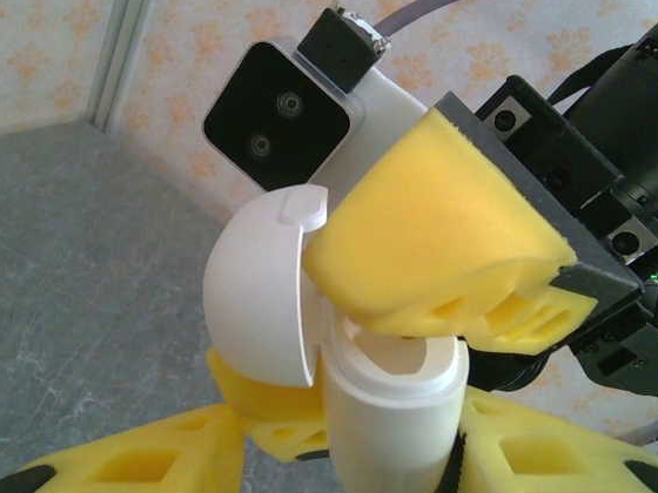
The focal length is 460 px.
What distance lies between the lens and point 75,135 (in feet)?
2.339

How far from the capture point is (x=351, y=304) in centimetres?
6.1

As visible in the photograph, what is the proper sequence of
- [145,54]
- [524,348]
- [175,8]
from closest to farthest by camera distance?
1. [524,348]
2. [175,8]
3. [145,54]

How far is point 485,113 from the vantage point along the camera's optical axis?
133 millimetres

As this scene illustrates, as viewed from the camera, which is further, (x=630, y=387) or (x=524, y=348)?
(x=630, y=387)

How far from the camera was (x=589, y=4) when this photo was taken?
0.510 meters

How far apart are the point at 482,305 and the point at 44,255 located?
57.7cm

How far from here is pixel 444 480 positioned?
0.074 meters

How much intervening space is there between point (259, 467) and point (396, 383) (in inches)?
18.43

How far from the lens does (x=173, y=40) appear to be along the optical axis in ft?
2.293

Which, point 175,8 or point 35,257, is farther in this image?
point 175,8

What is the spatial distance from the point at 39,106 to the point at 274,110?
695mm

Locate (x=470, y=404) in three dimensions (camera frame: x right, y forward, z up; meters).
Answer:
(0.024, 0.080, -0.027)

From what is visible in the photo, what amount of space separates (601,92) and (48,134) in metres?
0.736

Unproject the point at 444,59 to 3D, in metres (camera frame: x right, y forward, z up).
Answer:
(0.148, 0.583, 0.239)

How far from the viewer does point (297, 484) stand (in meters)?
0.482

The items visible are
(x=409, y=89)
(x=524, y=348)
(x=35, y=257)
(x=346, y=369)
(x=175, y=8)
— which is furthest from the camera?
(x=175, y=8)

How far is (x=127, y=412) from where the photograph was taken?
44.6 centimetres

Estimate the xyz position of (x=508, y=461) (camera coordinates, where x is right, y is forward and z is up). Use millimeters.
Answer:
(27, 70, -32)

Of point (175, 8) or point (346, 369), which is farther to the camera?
point (175, 8)

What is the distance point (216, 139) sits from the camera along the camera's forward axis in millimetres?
156

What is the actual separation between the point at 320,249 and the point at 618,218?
0.313 ft

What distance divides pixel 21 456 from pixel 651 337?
1.471ft
